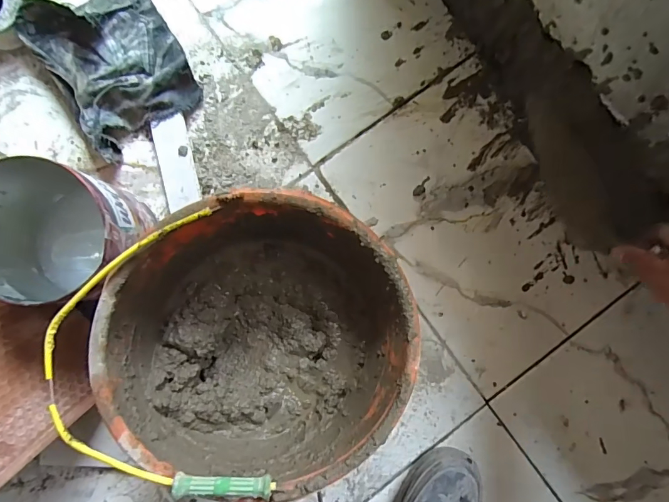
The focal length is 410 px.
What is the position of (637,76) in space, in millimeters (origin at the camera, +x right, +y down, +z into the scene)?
(307, -176, 436)

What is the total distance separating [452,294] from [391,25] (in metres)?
0.397

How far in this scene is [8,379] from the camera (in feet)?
1.387

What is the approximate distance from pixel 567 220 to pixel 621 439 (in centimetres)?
35.8

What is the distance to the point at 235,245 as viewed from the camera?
44.4 cm

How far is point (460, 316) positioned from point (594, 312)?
190 millimetres

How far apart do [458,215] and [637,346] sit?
30.5cm

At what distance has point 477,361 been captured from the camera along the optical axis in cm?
57.3

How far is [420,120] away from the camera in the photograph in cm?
59.8

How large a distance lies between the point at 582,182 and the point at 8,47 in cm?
72.9

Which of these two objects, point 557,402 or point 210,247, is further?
point 557,402

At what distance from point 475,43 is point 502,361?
0.454 meters

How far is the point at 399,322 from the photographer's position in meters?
0.382

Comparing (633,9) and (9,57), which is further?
(9,57)

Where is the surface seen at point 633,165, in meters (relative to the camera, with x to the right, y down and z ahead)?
(0.356, -0.102, 0.511)

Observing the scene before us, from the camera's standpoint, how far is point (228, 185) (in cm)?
55.8

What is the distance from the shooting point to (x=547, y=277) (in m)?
0.590

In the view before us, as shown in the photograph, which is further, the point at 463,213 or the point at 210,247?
the point at 463,213

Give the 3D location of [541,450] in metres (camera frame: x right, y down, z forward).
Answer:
(0.282, 0.273, 0.570)

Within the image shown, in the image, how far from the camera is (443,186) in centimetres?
59.0

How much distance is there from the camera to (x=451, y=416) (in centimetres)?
56.2
